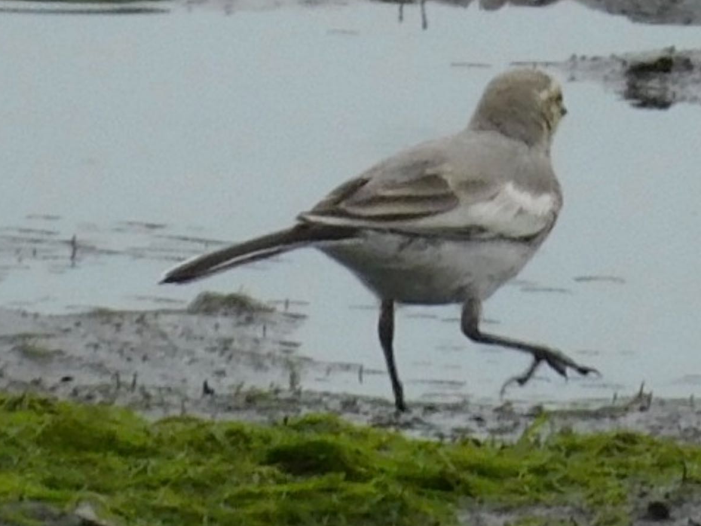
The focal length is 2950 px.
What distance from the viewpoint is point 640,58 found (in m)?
13.2

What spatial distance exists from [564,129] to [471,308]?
369 cm

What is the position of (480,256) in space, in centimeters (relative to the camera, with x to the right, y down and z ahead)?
(36, -2, 811)

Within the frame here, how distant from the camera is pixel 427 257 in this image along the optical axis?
7.99 metres

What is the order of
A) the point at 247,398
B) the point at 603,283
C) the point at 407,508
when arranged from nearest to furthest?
the point at 407,508, the point at 247,398, the point at 603,283

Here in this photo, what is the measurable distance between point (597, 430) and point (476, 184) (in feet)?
2.59

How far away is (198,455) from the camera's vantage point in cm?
666

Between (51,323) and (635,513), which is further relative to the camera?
(51,323)

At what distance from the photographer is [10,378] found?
821 centimetres

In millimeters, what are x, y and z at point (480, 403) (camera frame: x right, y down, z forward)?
(370, 400, 8416)

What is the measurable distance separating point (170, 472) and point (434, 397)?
7.08ft

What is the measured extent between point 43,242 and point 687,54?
421cm

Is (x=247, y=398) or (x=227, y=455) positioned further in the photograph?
(x=247, y=398)

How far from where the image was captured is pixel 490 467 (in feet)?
22.1

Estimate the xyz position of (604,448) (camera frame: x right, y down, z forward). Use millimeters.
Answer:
(609, 445, 7072)

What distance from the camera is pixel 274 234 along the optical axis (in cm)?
780

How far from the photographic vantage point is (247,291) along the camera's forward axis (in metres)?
9.62

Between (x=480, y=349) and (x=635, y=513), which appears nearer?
(x=635, y=513)

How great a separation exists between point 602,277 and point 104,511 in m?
4.22

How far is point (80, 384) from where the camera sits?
822cm

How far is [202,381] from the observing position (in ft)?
27.7

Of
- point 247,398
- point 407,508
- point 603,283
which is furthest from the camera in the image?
point 603,283

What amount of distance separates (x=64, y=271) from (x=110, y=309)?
562 millimetres
